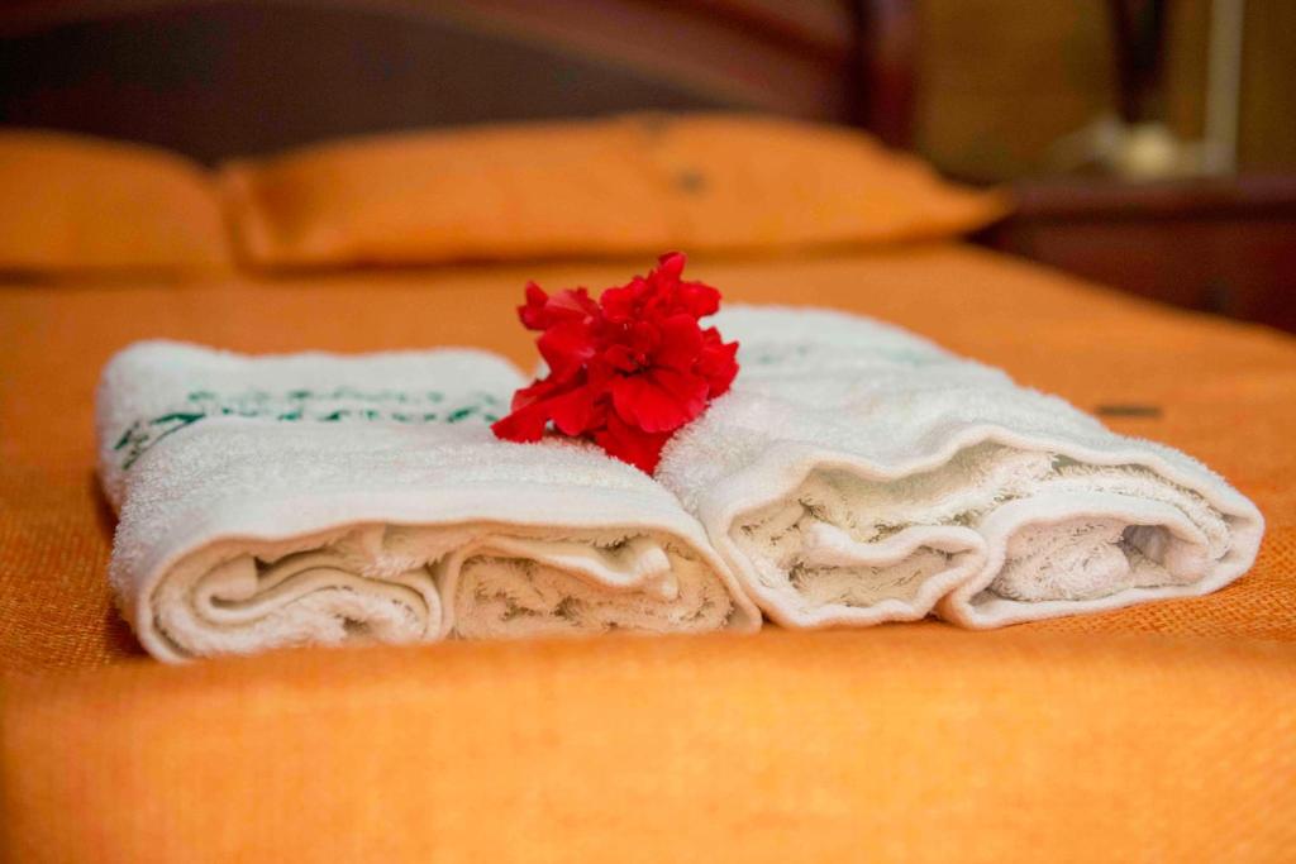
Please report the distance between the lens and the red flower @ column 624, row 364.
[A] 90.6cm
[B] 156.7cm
A
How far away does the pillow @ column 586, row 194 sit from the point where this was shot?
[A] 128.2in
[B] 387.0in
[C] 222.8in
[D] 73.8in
D
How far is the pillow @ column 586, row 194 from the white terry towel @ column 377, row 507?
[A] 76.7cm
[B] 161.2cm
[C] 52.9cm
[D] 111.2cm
D
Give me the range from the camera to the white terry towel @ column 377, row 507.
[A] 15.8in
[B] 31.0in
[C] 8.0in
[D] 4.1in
B
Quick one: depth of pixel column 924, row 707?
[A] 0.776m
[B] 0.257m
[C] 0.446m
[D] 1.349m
A
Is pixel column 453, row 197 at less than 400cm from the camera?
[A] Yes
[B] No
A
